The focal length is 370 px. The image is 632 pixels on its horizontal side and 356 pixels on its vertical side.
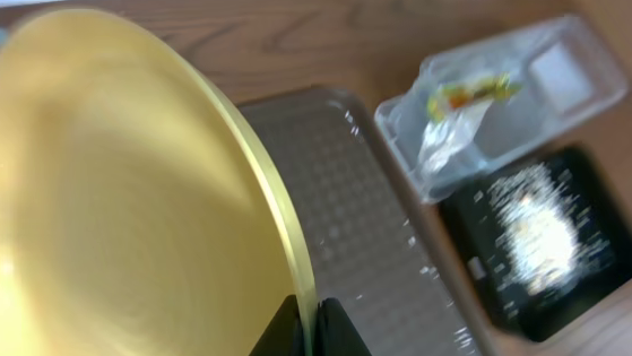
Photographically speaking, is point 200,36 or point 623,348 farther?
point 623,348

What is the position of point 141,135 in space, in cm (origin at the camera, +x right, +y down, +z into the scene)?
(-5.3, -1.3, 11.0)

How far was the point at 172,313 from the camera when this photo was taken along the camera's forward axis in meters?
0.117

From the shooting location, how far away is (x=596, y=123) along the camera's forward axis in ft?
2.040

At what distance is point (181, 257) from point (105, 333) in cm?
4.9

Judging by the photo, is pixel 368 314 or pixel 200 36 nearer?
pixel 368 314

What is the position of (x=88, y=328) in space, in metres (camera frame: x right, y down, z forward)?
(-0.083, 0.055, 0.131)

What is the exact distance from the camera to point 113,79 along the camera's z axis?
11.2 cm

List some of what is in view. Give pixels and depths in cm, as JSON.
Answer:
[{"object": "yellow plate", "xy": [119, 207], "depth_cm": 11.8}]

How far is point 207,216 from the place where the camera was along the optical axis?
10.7cm

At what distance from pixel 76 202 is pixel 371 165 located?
13.71 inches

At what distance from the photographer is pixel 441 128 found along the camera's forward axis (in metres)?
0.473

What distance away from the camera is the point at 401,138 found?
1.515ft

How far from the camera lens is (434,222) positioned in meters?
0.440

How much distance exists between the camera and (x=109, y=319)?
0.128 m

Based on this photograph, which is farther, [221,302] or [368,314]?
[368,314]

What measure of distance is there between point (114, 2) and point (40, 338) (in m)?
0.395

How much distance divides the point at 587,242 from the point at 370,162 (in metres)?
0.340
